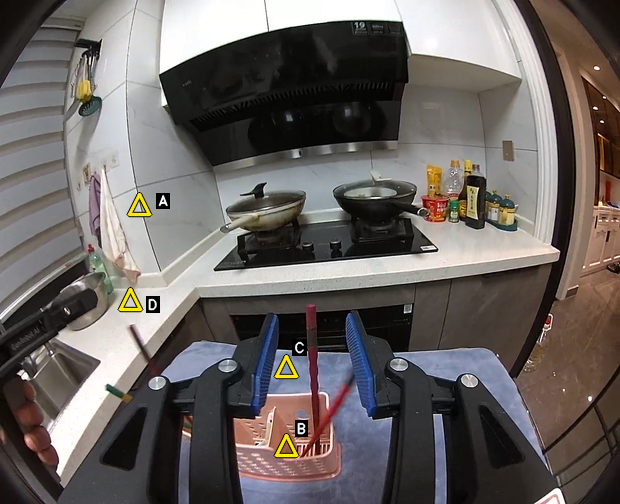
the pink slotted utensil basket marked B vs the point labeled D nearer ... The pink slotted utensil basket marked B.
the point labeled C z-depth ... 17.4 inches.
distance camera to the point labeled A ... 24.5 inches.
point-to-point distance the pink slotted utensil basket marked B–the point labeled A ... 30.6 inches.
